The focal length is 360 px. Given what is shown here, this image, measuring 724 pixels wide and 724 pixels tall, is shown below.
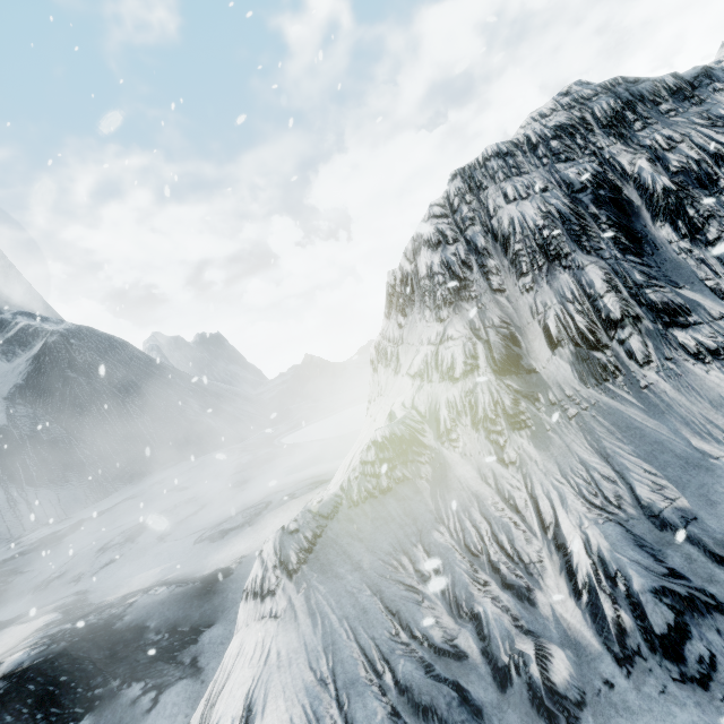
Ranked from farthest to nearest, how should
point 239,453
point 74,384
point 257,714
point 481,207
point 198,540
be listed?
point 74,384 → point 239,453 → point 198,540 → point 481,207 → point 257,714

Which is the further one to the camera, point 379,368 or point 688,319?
point 379,368

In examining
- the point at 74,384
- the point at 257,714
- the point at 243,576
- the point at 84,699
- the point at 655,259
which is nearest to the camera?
the point at 257,714

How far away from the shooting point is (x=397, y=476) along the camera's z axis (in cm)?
353

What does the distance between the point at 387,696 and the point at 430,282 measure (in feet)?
14.6

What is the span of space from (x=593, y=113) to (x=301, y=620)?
7326 mm

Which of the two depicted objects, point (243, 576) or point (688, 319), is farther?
point (243, 576)

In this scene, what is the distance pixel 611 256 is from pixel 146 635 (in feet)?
21.8

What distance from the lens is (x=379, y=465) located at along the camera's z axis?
361cm

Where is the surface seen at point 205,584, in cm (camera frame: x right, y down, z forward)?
(-199, 283, 461)

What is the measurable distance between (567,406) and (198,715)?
382 centimetres

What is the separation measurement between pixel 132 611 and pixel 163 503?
838cm

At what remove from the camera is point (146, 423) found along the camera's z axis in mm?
20156

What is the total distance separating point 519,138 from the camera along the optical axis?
5.80 m

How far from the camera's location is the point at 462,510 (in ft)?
9.93

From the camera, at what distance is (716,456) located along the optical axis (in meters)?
2.82

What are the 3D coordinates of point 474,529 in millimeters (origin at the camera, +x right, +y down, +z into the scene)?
(880, 1313, 2830)

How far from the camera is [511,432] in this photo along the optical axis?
3.42 meters

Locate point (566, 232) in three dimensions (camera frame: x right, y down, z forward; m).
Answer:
(2.53, -1.61, 4.49)

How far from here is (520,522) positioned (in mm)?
2770

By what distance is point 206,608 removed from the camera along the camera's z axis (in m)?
4.16

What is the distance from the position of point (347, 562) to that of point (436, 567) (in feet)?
2.25

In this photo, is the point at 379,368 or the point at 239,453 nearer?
the point at 379,368
